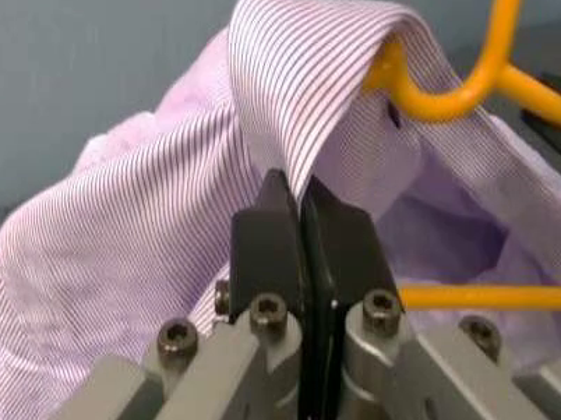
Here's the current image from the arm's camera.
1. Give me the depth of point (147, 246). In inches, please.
7
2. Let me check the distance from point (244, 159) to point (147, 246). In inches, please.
2
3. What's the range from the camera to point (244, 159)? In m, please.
0.17
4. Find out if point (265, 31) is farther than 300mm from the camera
no
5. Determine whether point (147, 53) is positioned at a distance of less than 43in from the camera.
yes
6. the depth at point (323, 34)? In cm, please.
14
